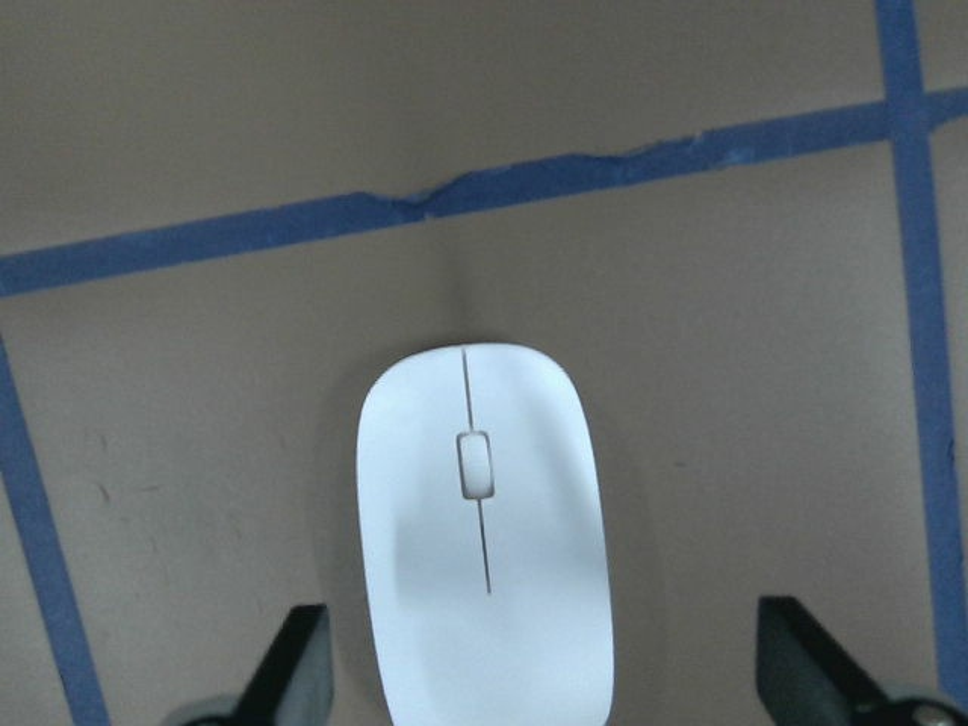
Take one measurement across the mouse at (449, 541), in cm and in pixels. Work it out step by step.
Real size ≈ 5.8 cm
Opposite edges: (361, 550), (602, 528)
Size in pixels = √((602 − 361)² + (550 − 528)²) = 242 px
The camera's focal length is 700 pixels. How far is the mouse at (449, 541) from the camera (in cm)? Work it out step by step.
Depth = focal length × real size / size in pixels = 700 × 5.8 / 242 = 16.8 cm
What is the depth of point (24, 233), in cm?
17.5
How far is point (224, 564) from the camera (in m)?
0.189
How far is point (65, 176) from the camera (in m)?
0.174
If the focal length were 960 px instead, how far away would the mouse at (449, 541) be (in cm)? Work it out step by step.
Depth = focal length × real size / size in pixels = 960 × 5.8 / 242 = 23.0 cm
